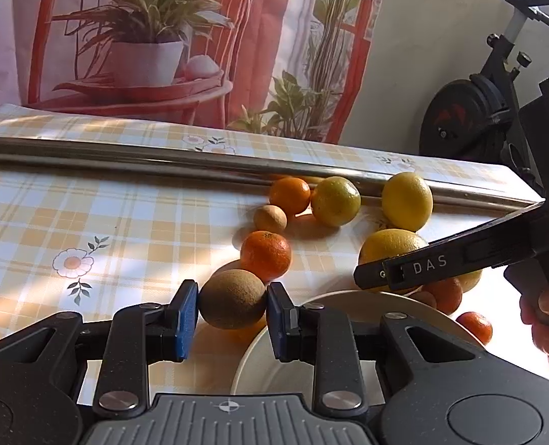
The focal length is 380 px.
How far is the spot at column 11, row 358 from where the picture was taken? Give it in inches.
2.7 inches
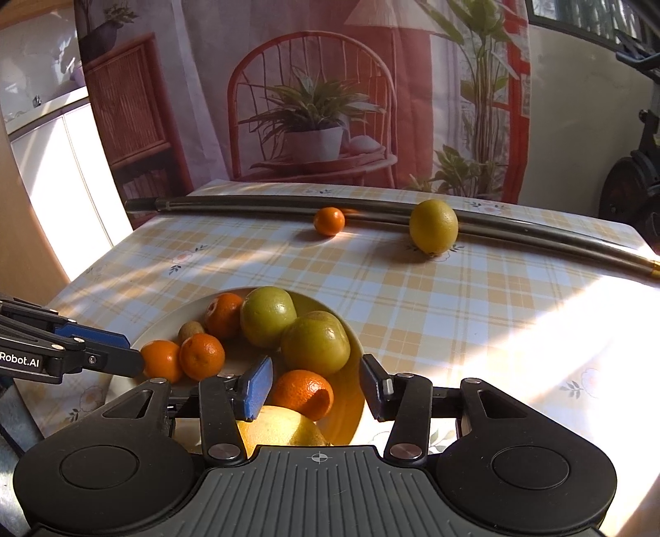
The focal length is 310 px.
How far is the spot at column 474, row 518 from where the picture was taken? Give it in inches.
1.4 inches
